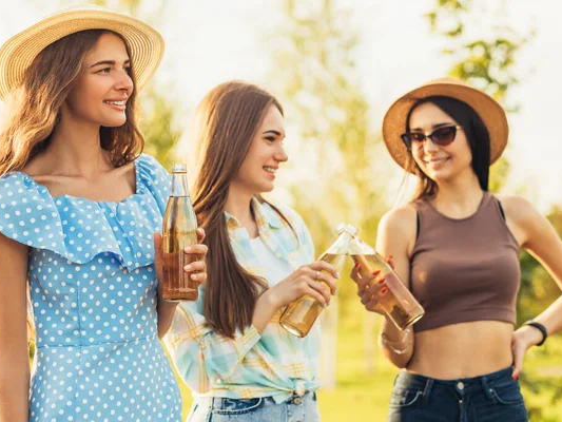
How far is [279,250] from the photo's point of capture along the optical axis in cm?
363

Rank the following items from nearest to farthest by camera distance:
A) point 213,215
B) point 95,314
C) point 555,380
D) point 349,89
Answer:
point 95,314
point 213,215
point 555,380
point 349,89

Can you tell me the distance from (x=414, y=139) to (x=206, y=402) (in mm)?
1576

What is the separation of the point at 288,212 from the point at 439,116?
845 mm

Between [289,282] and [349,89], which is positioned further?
[349,89]

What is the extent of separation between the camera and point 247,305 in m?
3.34

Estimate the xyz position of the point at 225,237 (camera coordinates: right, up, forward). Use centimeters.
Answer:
(-23, -11, 347)

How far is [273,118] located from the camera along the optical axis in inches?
141

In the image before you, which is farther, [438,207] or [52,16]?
[438,207]

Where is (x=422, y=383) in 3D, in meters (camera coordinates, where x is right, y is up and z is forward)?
(0.63, -0.77, 3.70)

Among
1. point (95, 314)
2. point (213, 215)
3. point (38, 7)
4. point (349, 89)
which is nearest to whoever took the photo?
point (95, 314)

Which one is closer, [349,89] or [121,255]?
[121,255]

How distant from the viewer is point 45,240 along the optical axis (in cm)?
273

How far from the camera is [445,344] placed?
369 centimetres

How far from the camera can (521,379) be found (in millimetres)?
6412

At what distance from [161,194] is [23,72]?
0.67 m

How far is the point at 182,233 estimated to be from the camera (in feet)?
9.68

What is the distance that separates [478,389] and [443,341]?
256mm

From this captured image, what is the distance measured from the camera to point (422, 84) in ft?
12.9

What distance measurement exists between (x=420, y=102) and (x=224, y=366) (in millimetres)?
1619

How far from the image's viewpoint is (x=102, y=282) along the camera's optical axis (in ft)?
9.25

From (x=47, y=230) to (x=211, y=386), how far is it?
1012 millimetres

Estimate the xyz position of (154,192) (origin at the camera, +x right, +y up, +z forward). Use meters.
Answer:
(-0.48, 0.07, 3.15)
